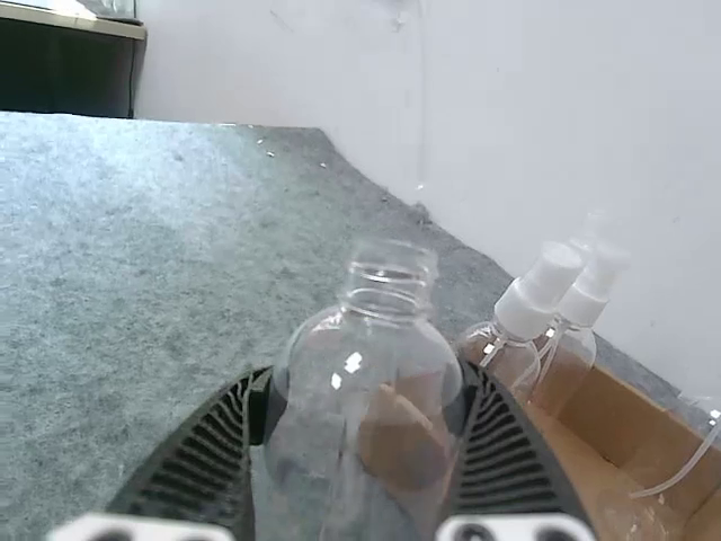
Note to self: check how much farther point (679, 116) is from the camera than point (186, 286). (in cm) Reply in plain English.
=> Approximately 5.8 centimetres.
